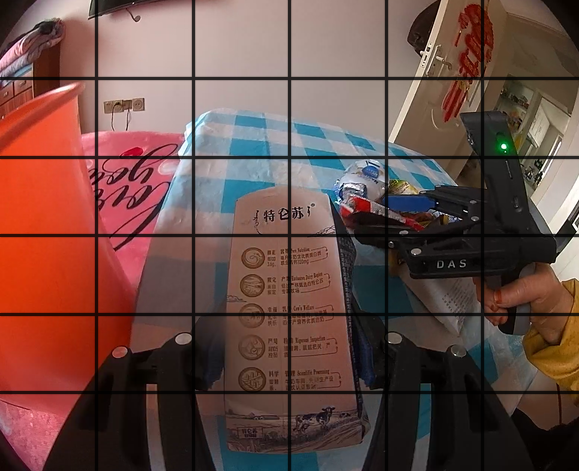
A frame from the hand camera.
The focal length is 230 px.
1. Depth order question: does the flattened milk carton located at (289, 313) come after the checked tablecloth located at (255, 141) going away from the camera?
No
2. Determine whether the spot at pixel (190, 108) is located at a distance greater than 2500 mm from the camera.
No
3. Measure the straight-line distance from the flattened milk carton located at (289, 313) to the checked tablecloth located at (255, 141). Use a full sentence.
The actual distance between the flattened milk carton located at (289, 313) and the checked tablecloth located at (255, 141) is close to 288 mm.
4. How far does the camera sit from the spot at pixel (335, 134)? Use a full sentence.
The camera's distance to the spot at pixel (335, 134) comes out to 425 mm.
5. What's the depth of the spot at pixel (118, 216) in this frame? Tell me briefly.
The spot at pixel (118, 216) sits 294 mm from the camera.
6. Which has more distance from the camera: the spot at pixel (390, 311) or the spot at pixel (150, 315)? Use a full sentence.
Comparing the spot at pixel (390, 311) and the spot at pixel (150, 315), the more distant object is the spot at pixel (390, 311).
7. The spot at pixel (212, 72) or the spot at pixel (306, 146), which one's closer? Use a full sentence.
The nearer to the camera, of the spot at pixel (306, 146) and the spot at pixel (212, 72), is the spot at pixel (306, 146).
